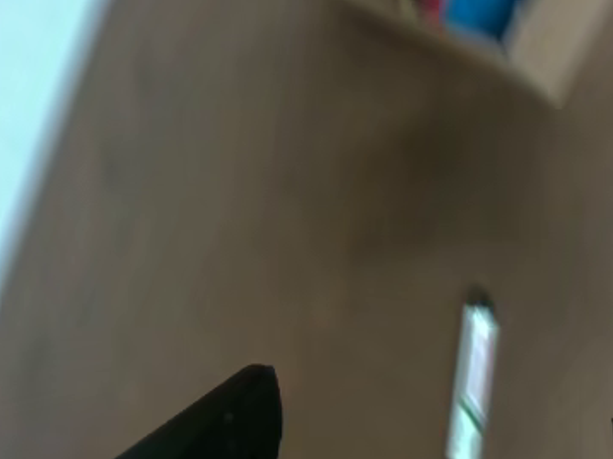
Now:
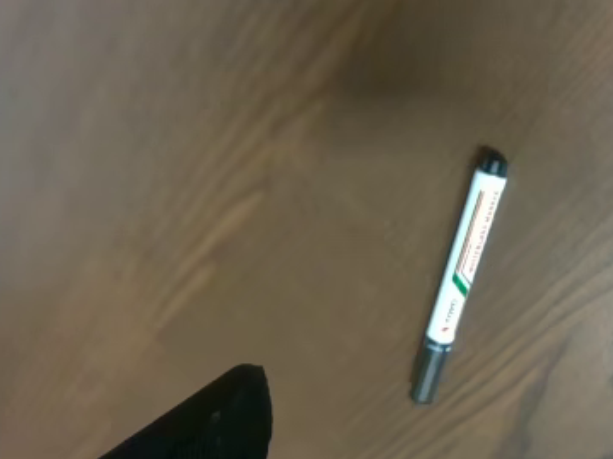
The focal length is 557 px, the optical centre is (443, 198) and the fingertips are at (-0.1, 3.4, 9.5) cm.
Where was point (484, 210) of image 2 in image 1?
[476, 340]
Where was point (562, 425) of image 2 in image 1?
out of view
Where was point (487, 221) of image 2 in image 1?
[482, 351]
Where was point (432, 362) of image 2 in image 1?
out of view
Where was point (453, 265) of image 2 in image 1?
[458, 387]
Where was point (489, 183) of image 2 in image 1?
[478, 318]
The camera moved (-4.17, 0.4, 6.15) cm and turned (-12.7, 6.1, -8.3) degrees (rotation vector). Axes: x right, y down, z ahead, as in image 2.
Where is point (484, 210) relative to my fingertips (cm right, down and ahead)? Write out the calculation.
In image 1: (476, 340)
Lens distortion: small
Corrected for the turn = (476, 340) rotated by (12.7, -6.1, 8.3) degrees = (405, 213)
Parallax in x = 405 - 484 = -79 px
Pixels from centre = 405 - 443 = -38 px
Depth = (focal length · move right - pixels from centre · move ahead) / parallax = (557 · (-4.17) - (-38) · 6.15) / (-79) = (-2322.69 - (-233.7)) / (-79) = -2088.99 / (-79) = 26.4 cm
Right of the camera = (x - centre x) · depth / focal length = (484 - 443) · 26.4 / 557 = 1.9 cm
Down from the camera = (y - centre y) · depth / focal length = (210 - 198) · 26.4 / 557 = 0.6 cm
Offset = (right, down, depth) - fingertips = (1.9, 0.6, 26.4) - (-0.1, 3.4, 9.5) = (2.0, -2.8, 16.9) cm
Between the fingers? no
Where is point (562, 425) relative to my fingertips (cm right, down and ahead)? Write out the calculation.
In image 1: out of view, so can't triangulate
Depth by eye ≈ 28.6 cm
Right of the camera = (x - centre x) · depth / focal length = (562 - 443) · 28.6 / 557 = 6.1 cm
Down from the camera = (y - centre y) · depth / focal length = (425 - 198) · 28.6 / 557 = 11.7 cm
Offset = (right, down, depth) - fingertips = (6.1, 11.7, 28.6) - (-0.1, 3.4, 9.5) = (6.2, 8.3, 19.1) cm
Between the fingers? no
